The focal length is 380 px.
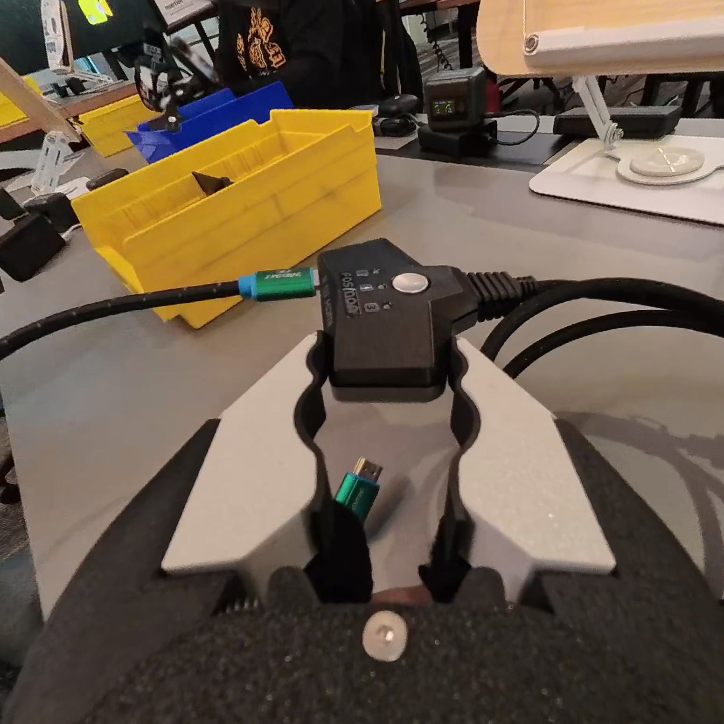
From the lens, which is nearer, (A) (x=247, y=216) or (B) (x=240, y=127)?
(A) (x=247, y=216)

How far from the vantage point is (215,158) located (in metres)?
0.520

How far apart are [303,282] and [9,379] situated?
0.432 metres

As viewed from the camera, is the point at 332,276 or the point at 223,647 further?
the point at 332,276

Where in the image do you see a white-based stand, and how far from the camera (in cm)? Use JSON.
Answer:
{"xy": [681, 182], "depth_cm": 33.8}

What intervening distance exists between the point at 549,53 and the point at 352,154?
199 millimetres

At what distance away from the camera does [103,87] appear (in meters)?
1.834

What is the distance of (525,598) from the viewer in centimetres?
6.1

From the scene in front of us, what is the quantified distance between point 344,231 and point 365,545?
0.364 m

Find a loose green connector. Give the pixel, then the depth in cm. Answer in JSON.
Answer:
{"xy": [360, 487], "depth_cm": 19.9}

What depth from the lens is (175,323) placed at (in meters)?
0.416

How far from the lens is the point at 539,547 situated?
60mm

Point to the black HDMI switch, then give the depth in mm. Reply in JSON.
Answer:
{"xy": [384, 311], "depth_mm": 138}

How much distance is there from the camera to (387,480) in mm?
219

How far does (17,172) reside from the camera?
5.690 ft

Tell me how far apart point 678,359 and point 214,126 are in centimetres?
86.5

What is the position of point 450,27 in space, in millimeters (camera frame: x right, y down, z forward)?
(948, -3427, 3961)

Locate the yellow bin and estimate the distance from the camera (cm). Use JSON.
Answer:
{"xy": [255, 214], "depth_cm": 37.5}

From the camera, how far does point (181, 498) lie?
0.075 m

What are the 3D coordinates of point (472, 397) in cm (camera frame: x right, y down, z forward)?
(3.0, 1.0, 9.7)

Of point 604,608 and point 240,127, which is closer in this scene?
point 604,608
